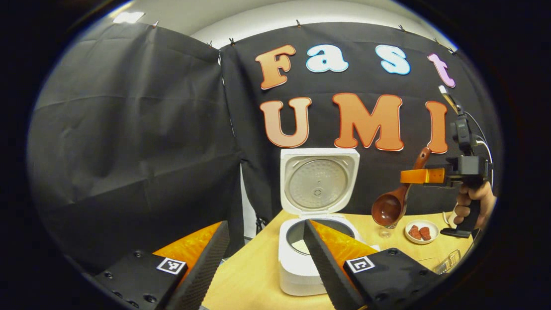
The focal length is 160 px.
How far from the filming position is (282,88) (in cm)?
88.1

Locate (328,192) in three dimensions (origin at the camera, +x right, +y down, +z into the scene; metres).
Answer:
(0.171, 0.134, 0.477)

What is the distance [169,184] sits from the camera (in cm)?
58.6

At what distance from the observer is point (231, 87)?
1.061 metres

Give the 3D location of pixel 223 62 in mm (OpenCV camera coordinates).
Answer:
(-405, -864, 1050)

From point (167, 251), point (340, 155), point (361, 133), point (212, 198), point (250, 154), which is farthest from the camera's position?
point (250, 154)

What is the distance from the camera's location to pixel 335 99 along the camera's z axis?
72.4cm

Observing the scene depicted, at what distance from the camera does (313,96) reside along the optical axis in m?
0.788

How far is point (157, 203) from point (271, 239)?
0.518 meters

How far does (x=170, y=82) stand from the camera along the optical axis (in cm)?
60.6

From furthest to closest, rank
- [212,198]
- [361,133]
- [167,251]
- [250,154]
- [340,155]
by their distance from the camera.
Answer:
[250,154] → [212,198] → [361,133] → [340,155] → [167,251]

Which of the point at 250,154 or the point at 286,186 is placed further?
the point at 250,154

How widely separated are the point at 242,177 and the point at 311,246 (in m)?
1.140

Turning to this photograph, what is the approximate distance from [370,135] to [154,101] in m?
1.021

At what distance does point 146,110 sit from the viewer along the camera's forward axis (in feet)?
1.592

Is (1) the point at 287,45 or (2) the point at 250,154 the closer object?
(1) the point at 287,45

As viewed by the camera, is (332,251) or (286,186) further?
(286,186)

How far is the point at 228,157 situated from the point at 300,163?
0.711m

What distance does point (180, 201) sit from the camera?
636 millimetres

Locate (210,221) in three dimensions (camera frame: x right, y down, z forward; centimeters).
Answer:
(-39.5, 46.5, 84.5)

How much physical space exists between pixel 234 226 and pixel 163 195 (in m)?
0.767

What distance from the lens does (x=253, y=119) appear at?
1.081 metres

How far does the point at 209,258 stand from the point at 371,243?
64.5 cm
